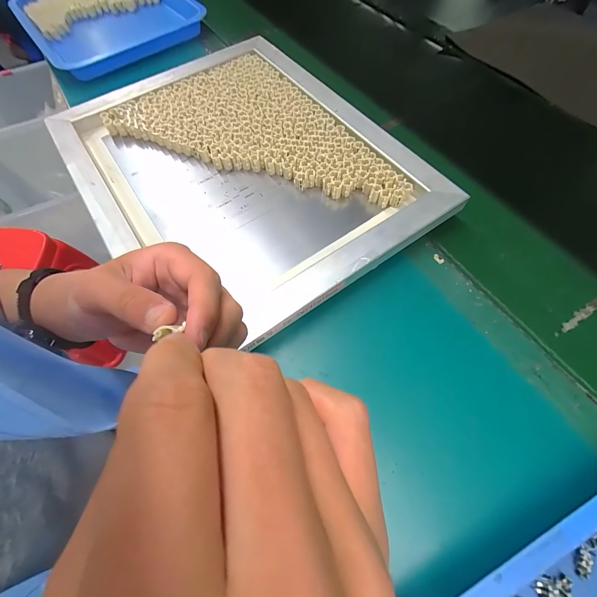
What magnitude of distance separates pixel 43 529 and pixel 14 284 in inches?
9.78

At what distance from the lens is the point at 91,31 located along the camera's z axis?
2.429ft

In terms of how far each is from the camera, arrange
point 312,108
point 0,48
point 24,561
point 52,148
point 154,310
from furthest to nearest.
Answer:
point 0,48 → point 52,148 → point 312,108 → point 24,561 → point 154,310

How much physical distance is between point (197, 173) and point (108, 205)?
132 mm

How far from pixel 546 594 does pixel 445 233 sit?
1.250 feet

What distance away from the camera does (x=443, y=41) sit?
68.6 centimetres

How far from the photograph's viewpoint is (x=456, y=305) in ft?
1.20

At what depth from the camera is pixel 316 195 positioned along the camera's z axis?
1.412ft

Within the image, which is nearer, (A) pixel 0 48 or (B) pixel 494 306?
(B) pixel 494 306

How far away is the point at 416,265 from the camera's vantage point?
39.5 centimetres

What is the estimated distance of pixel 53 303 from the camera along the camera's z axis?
0.903ft

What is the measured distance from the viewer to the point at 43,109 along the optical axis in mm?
1410

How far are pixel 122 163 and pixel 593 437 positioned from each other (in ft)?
2.33

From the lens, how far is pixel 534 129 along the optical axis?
60.9 centimetres

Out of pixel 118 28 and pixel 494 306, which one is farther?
pixel 118 28

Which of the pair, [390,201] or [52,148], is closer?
[390,201]

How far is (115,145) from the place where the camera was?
19.18 inches

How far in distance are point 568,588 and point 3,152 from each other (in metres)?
1.86

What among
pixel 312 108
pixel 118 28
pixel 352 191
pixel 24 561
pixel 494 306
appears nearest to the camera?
pixel 24 561

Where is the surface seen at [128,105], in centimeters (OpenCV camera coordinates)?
(-28.3, -32.2, 48.9)

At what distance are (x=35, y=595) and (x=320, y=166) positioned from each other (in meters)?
0.47

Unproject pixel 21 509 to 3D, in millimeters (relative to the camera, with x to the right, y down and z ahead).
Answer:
(-176, 134, 186)

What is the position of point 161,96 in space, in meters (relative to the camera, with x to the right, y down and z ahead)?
(-0.235, -0.347, 0.502)
